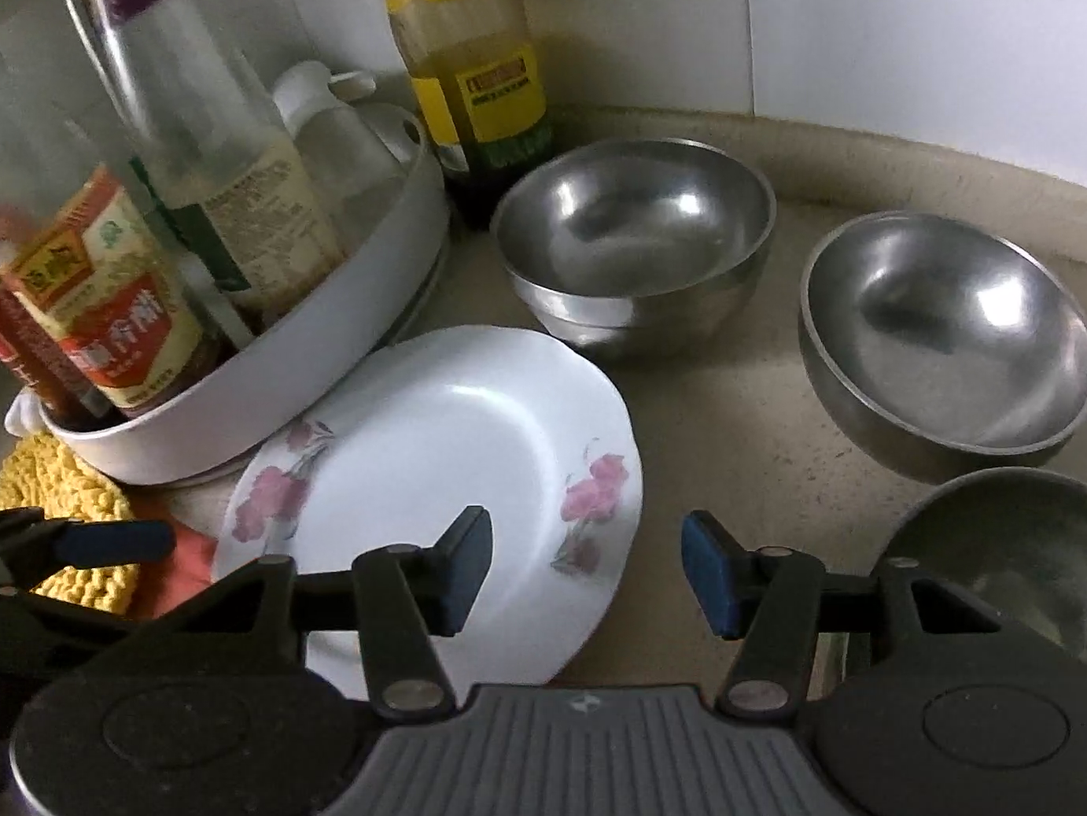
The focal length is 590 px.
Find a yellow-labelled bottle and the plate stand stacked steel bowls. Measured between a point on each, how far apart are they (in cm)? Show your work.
Yellow-labelled bottle: pixel (462, 36), depth ~ 24.0 cm
Plate stand stacked steel bowls: pixel (635, 241), depth ~ 24.7 cm
Offset in the image plane ~ 13.0 cm
Depth offset = 24.7 - 24.0 = 0.7 cm
Distance = sqrt(offset in the image plane**2 + depth offset**2) = sqrt(13.0**2 + 0.7**2) = 13.0 cm
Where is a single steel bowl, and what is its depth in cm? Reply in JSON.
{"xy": [950, 335], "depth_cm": 19.1}
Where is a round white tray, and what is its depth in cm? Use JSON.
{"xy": [305, 343], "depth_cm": 22.7}
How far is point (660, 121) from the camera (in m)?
0.31
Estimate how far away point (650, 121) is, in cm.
31.0
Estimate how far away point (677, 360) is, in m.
0.24
